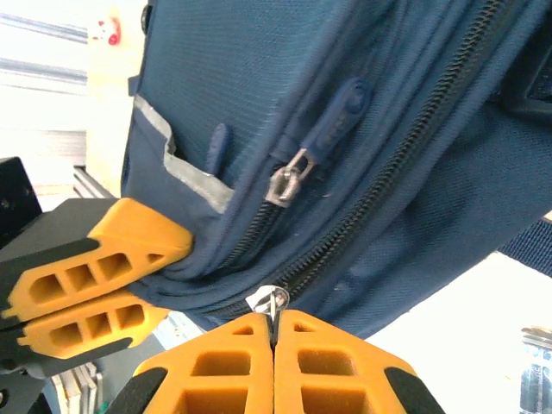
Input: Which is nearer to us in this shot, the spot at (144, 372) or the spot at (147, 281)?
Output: the spot at (144, 372)
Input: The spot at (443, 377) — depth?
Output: 8.2 inches
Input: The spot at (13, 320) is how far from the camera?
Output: 4.5 inches
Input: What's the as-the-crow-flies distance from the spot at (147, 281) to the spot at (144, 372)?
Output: 3.0 inches
